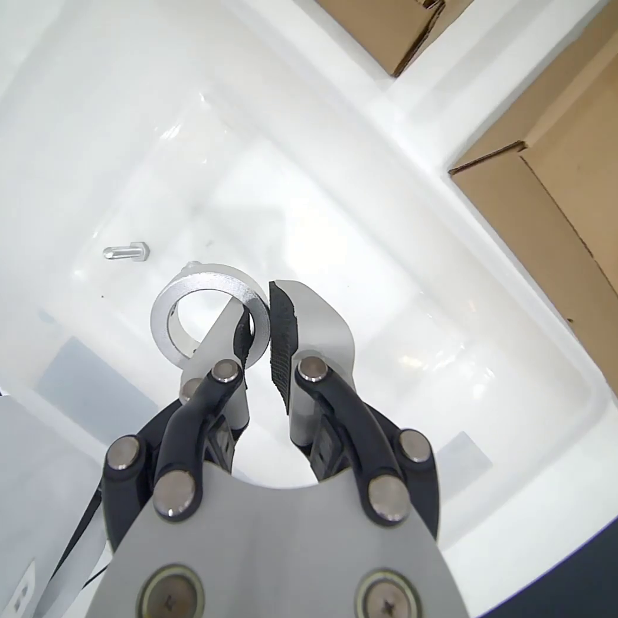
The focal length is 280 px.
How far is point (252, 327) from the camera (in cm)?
12.8
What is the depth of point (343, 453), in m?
0.070
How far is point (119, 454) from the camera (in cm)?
6.8
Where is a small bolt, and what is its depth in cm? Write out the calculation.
Location: (126, 254)
Opposite edges: (103, 251), (149, 251)
Span in the image = 149 - 103 = 46 px
Actual span: about 3.1 cm
Distance = focal length * actual span / span in the image = 280 * 3.1 / 46 = 18.9 cm
